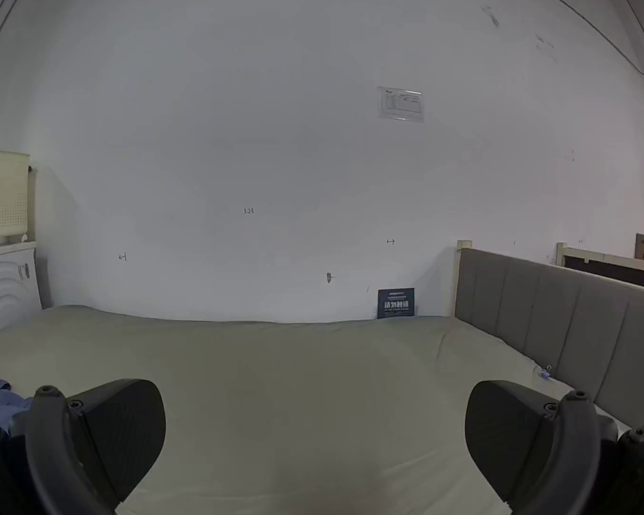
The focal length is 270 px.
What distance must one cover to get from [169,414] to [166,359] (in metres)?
0.280

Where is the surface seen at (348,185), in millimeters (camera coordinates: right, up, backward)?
(113, 307, -1122)

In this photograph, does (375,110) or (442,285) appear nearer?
(375,110)

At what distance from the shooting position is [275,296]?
1.142 meters

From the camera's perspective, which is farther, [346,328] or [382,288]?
[382,288]

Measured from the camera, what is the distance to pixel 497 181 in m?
1.174

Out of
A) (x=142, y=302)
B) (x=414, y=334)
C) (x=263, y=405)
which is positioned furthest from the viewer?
(x=142, y=302)

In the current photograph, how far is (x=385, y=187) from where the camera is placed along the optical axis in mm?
1138

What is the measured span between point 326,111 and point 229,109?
1.409 ft

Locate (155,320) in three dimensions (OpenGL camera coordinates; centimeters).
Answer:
(-73.6, -28.3, -103.5)

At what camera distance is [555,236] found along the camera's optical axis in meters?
1.256

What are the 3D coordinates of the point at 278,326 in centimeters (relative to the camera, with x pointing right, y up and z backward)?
(-17.4, -28.1, -106.5)

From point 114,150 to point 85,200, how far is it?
0.994 feet

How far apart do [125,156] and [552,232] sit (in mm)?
2366

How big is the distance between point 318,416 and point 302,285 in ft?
2.174

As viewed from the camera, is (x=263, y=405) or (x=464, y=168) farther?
(x=464, y=168)

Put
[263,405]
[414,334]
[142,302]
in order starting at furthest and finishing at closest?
[142,302] > [414,334] > [263,405]

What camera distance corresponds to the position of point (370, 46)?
104.0 centimetres

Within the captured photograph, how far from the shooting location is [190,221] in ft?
3.520

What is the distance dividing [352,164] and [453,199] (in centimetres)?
51.1

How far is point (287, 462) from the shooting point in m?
0.394

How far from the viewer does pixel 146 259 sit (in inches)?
42.16

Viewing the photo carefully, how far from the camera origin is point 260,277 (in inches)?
44.39
